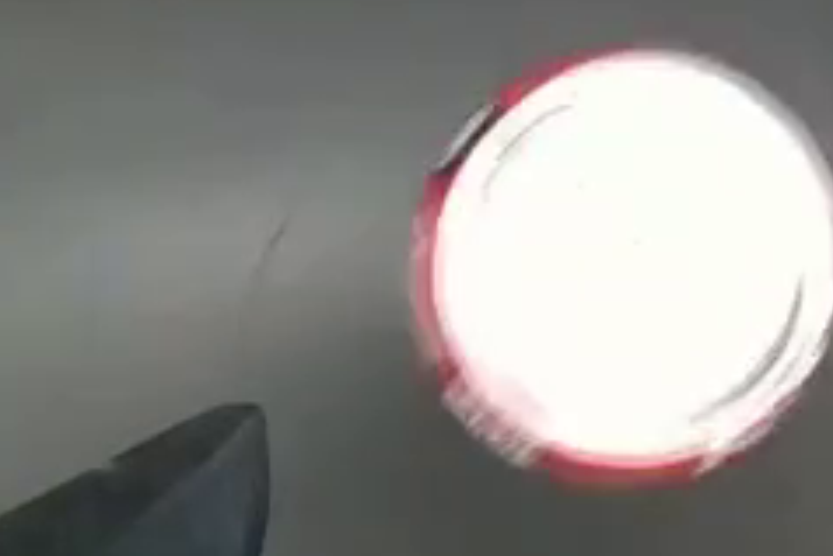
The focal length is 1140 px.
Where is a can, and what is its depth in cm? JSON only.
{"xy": [631, 267], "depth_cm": 15.5}
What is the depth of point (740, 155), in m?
0.16
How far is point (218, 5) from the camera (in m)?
0.28
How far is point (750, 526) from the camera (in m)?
0.28
